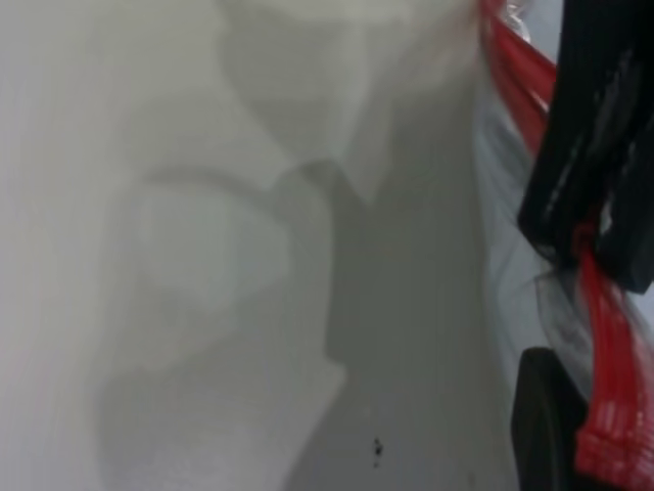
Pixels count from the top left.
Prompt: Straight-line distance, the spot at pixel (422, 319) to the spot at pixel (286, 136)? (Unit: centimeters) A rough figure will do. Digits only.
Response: 8

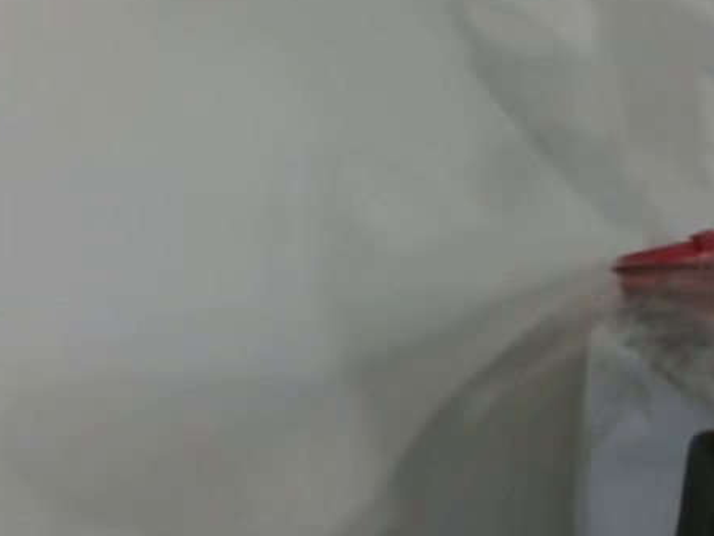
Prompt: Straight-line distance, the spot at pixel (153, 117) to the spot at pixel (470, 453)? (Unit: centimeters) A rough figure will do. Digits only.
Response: 14

